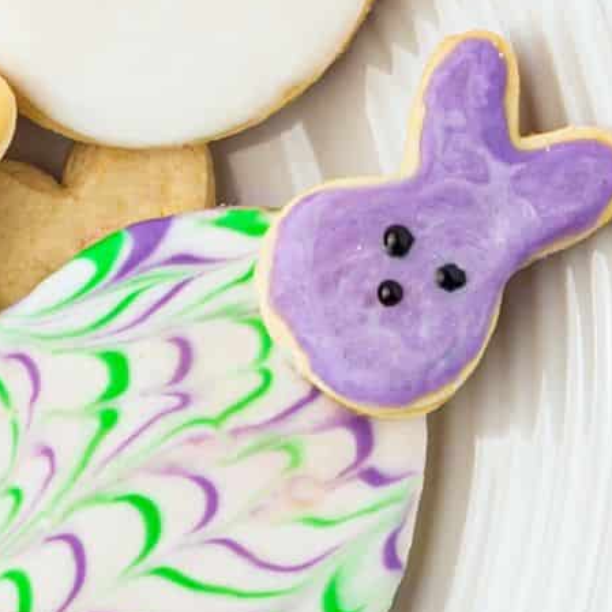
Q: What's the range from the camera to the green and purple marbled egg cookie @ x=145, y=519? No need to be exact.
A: About 17 in from the camera.
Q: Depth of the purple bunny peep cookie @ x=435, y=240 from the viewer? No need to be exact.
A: Its depth is about 17 in.
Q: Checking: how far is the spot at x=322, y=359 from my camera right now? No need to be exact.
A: I'd estimate 17 in.
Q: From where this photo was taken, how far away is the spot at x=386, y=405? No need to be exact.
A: 17 in or so.
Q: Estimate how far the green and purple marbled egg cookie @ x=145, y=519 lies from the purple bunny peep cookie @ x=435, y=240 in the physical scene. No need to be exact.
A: Just about 2 in.
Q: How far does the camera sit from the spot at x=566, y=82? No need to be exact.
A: It's about 17 in away.
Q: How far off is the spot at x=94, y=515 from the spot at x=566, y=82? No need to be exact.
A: It's about 3 in.
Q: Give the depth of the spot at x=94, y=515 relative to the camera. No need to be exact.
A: Maybe 17 in.
